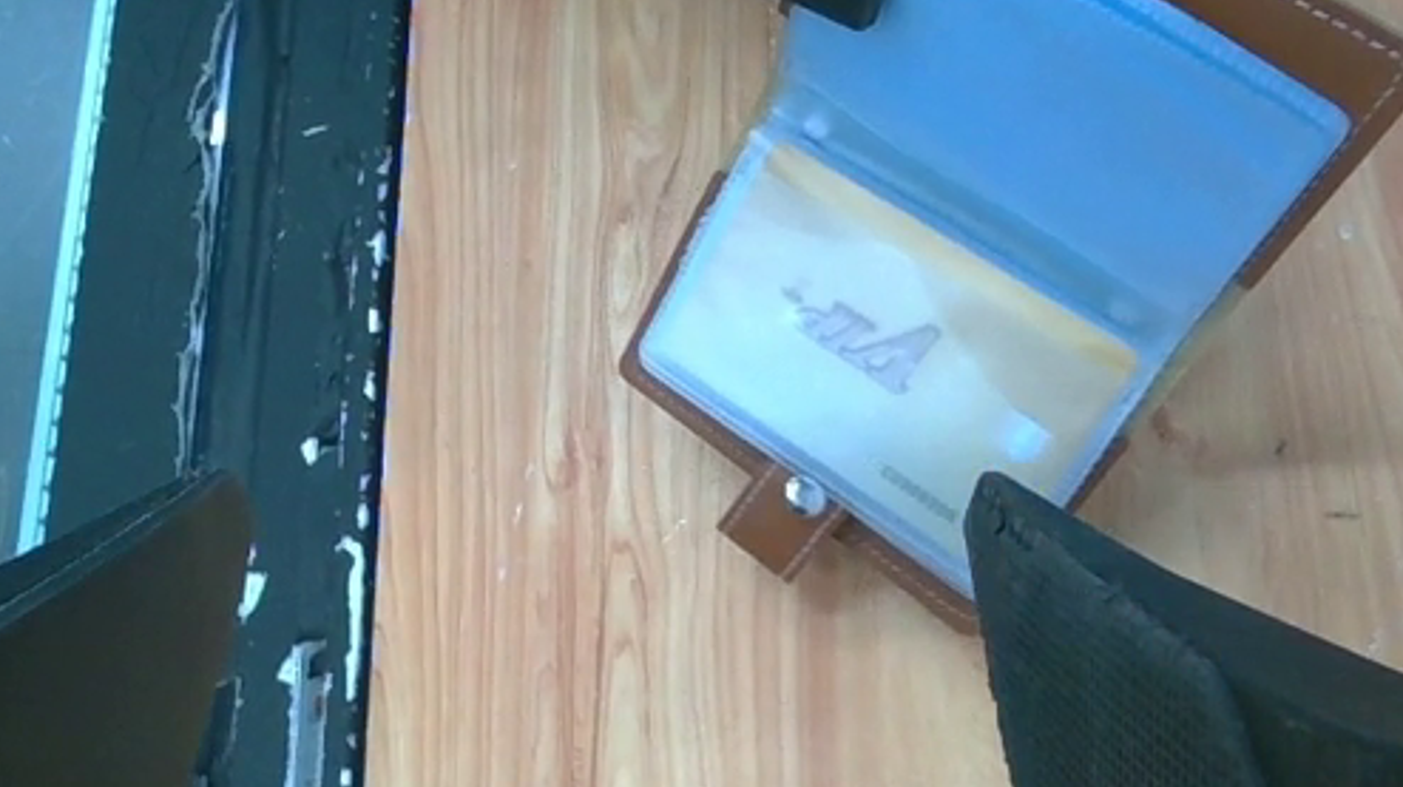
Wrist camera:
A gripper closing on the gold credit card at [850, 336] needs an opening of about 6 cm.
From the lens, the gold credit card at [850, 336] is about 25 cm away.
Measured from the camera, the card holder at [1040, 163] is 21 cm away.
Physically, the gold credit card at [850, 336] is about 9 cm in length.
